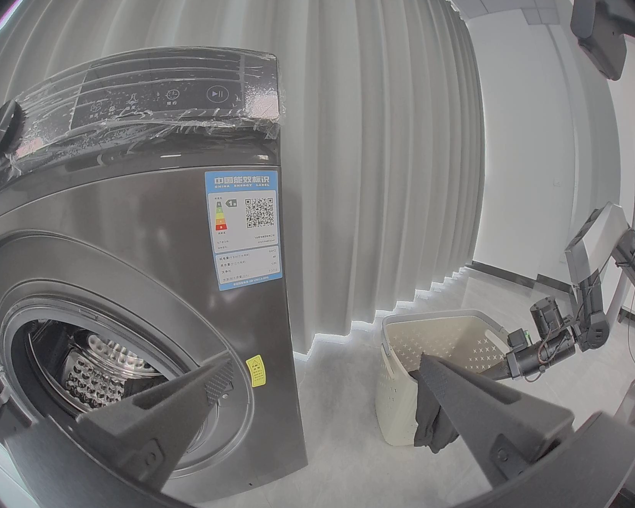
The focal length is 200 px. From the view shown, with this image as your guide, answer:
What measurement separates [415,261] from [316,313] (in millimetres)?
698

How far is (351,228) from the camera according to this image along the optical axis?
2.594 ft

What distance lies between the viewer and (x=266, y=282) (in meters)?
0.20

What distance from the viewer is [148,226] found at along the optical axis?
13.5cm

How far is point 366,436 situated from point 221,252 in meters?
0.69

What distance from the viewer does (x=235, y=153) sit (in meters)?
0.15

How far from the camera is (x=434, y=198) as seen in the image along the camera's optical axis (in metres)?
1.14

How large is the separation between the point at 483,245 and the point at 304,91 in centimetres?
218.3

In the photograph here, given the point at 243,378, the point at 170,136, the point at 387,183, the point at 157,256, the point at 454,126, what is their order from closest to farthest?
1. the point at 170,136
2. the point at 157,256
3. the point at 243,378
4. the point at 387,183
5. the point at 454,126

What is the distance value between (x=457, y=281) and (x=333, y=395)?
60.52 inches

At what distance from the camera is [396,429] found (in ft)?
1.30

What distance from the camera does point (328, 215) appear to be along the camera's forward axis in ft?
2.58

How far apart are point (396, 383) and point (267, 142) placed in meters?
0.52

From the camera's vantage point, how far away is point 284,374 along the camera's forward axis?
246mm

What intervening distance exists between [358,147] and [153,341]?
0.79 metres

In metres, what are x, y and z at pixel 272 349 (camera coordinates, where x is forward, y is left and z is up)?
(0.226, 0.055, -0.117)

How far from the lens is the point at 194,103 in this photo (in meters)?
0.12

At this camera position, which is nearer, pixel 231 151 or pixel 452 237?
pixel 231 151

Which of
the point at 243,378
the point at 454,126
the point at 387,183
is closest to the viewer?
the point at 243,378

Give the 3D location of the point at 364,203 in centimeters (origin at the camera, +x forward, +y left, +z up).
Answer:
(84.4, -20.5, 22.2)

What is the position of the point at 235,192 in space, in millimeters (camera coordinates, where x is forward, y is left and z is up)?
(165, 72, 54)

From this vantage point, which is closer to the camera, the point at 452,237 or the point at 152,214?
the point at 152,214

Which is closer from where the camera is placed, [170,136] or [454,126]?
[170,136]
